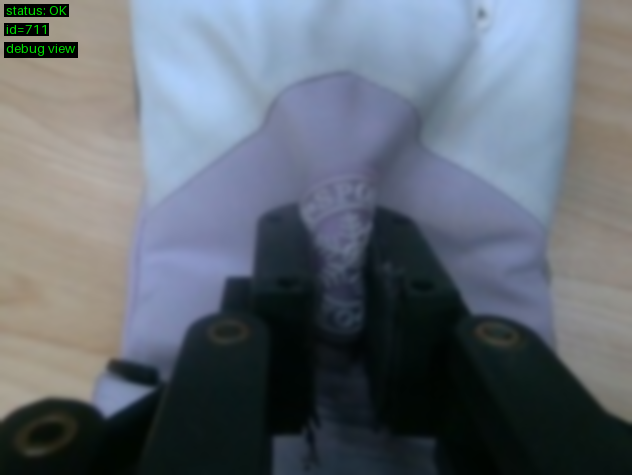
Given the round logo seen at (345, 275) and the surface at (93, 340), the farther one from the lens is the surface at (93, 340).
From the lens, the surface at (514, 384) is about 6.3 centimetres away.
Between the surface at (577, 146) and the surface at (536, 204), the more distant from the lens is the surface at (577, 146).
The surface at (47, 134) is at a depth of 15.9 centimetres.
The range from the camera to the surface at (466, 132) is 11.3 centimetres.
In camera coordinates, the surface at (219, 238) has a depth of 11.0 centimetres.
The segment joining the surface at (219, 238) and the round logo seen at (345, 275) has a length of 3.2 centimetres.
